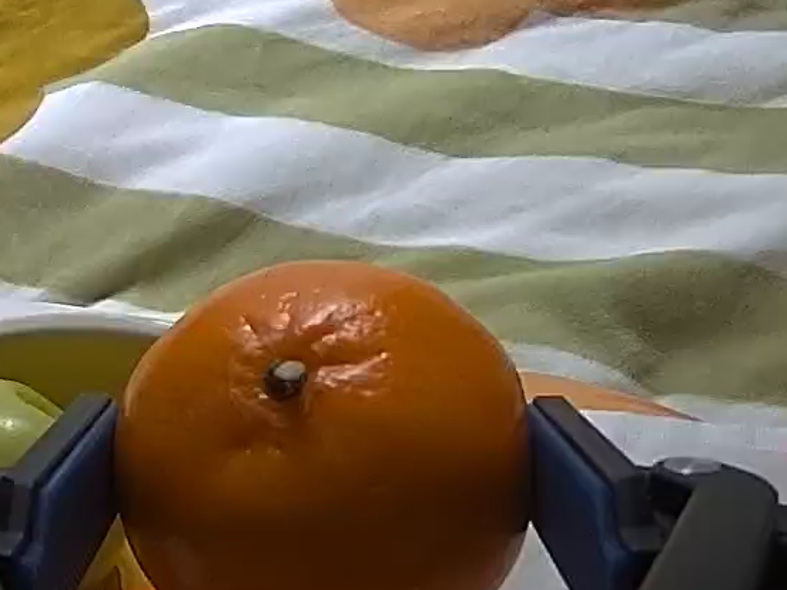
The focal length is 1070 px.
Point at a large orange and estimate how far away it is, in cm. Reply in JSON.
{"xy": [318, 442], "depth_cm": 11.4}
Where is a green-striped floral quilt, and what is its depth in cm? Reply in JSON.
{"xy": [699, 23], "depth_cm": 61.9}
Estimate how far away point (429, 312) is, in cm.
12.6
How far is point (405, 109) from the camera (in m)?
0.604
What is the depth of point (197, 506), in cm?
11.6
